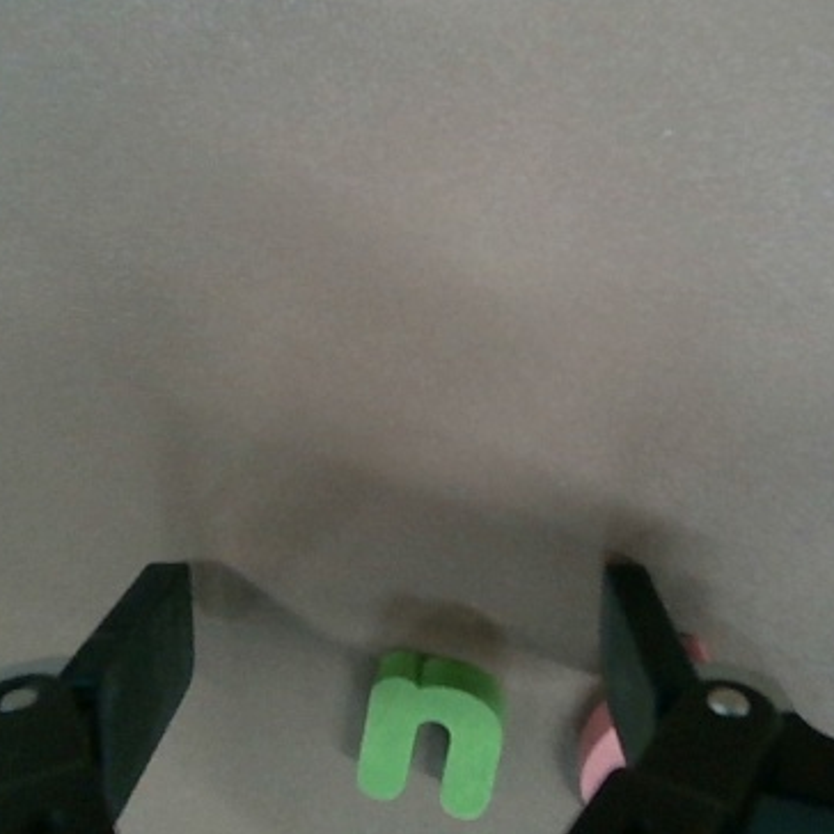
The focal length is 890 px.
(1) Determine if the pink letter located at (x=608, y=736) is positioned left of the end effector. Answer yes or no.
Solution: no
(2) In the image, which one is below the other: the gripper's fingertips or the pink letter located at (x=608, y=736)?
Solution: the pink letter located at (x=608, y=736)
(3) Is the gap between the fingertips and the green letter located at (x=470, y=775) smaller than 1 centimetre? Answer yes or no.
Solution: no
